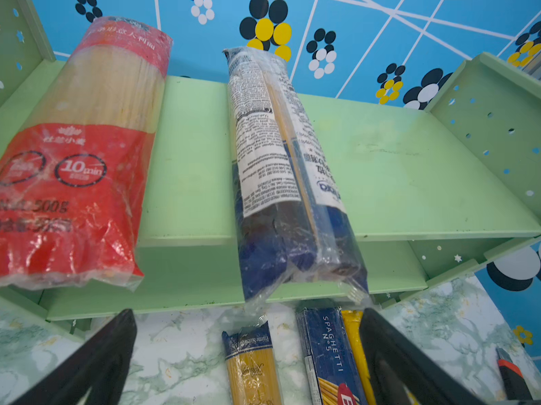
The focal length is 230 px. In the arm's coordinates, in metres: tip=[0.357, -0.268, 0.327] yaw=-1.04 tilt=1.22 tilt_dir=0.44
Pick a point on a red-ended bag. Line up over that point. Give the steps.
Red-ended bag: at (49, 230)
Going straight down, the gripper lands at: (195, 387)
Error right in the image ≈ -0.084 m
Error up in the image ≈ 0.029 m
Image right, in the arm's axes = (cos(yaw), sin(yaw)) = (cos(-1.04), sin(-1.04)) = (0.506, -0.862)
Image up, in the arm's axes = (-sin(yaw), cos(yaw)) = (0.862, 0.506)
Move = error right * image right + error up * image up = -0.084 * (0.506, -0.862) + 0.029 * (0.862, 0.506) = (-0.018, 0.087) m
Target = tip + move = (0.357, -0.268) + (-0.018, 0.087) = (0.339, -0.181) m
Distance to move = sqrt((-0.018)^2 + 0.087^2) = 0.089 m
Already lined up (within 0.02 m)? 0.089 >= 0.02, so no
